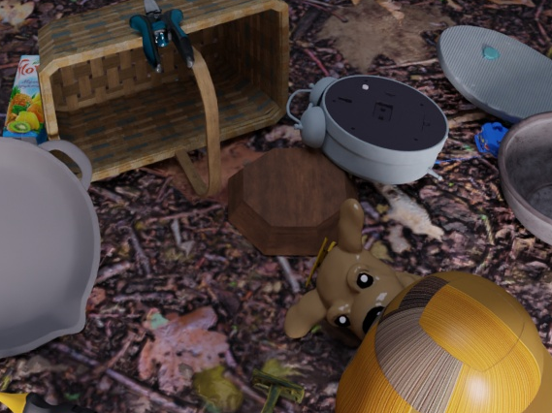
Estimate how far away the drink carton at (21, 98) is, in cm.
94.4
